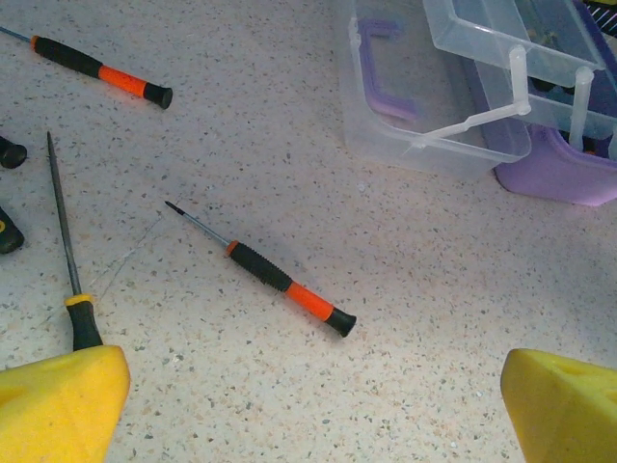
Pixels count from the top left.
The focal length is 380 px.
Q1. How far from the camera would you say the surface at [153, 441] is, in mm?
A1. 189

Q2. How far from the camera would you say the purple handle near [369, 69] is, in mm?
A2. 368

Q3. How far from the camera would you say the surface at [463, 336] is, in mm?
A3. 278

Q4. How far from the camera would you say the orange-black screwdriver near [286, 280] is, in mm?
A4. 238

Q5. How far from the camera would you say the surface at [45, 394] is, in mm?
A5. 67

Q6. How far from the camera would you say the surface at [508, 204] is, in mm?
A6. 358

